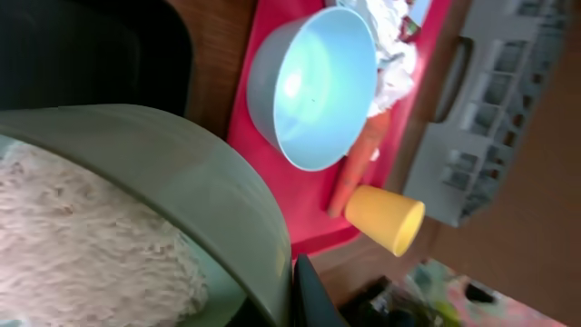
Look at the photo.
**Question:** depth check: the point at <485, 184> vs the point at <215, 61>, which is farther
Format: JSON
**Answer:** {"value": "point at <485, 184>"}

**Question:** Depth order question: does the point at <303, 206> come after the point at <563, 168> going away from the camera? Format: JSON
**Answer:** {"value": false}

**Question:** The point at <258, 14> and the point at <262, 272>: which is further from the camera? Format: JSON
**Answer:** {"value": "point at <258, 14>"}

